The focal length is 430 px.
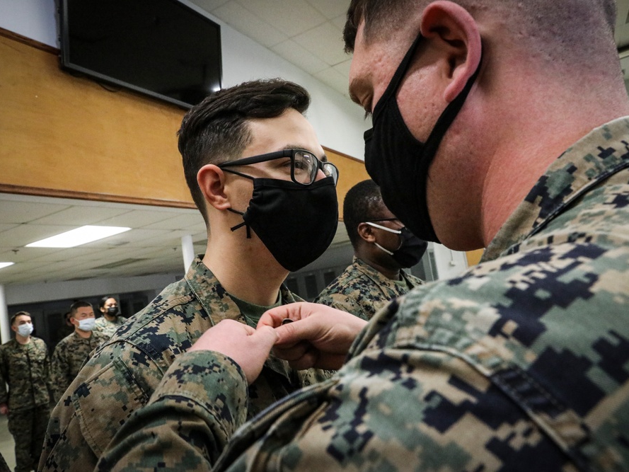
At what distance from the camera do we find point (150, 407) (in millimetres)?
753

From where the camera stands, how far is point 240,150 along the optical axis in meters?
1.46

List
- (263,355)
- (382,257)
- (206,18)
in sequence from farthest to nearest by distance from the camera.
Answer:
(206,18) → (382,257) → (263,355)

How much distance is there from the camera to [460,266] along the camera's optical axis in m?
7.33

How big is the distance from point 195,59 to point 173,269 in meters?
8.54

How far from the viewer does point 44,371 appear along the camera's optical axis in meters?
5.95

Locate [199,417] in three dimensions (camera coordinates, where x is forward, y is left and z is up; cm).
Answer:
(76, 20, -32)

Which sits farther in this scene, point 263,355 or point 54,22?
point 54,22

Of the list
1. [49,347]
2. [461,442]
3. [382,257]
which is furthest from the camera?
[49,347]

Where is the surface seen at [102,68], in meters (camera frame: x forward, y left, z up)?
(3.34, 1.66, 1.31)

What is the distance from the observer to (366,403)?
0.39 metres

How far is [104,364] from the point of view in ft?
3.47

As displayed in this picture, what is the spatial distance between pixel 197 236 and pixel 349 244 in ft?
14.7

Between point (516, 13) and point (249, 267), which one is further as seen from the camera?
point (249, 267)

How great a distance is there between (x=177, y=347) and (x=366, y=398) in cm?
86

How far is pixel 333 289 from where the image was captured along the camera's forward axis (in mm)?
2699

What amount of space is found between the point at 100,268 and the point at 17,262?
2.64 meters

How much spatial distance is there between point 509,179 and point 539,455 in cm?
45

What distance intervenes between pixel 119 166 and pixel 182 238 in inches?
114

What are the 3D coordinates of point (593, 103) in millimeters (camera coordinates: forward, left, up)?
(630, -414, 196)

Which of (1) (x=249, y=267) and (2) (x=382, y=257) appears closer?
(1) (x=249, y=267)

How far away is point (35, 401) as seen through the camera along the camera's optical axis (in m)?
5.57

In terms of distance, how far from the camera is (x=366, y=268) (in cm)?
276
